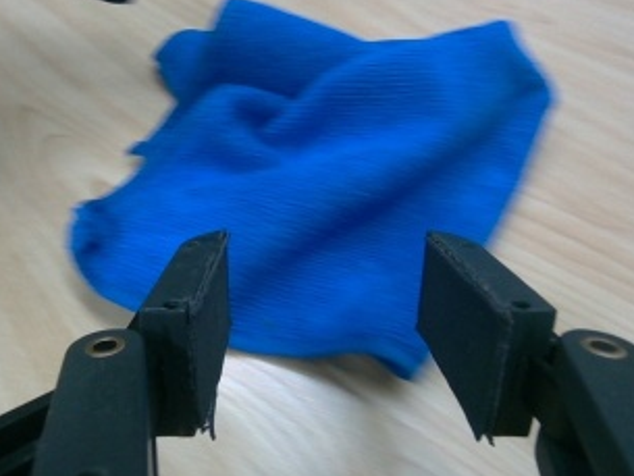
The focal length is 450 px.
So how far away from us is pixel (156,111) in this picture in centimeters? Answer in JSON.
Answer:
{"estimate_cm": 21.8}
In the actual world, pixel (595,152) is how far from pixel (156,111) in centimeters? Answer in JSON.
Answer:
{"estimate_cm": 21.0}
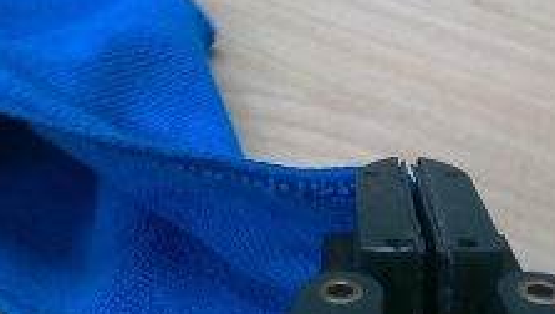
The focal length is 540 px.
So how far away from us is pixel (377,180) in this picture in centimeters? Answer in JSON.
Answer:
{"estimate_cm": 9.8}
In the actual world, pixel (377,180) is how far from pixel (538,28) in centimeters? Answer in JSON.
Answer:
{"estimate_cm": 17.2}
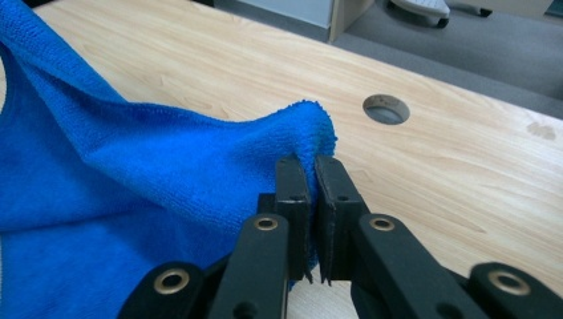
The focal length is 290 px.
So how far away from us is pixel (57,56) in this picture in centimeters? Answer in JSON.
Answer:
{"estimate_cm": 16.5}
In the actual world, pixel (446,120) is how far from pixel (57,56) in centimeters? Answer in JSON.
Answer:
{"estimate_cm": 33.2}
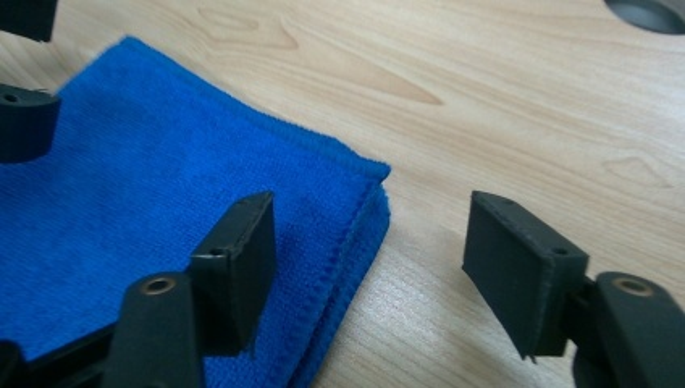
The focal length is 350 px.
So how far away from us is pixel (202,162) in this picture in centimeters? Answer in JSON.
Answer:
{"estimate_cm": 11.8}
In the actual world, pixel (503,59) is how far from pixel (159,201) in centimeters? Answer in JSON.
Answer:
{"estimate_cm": 14.8}
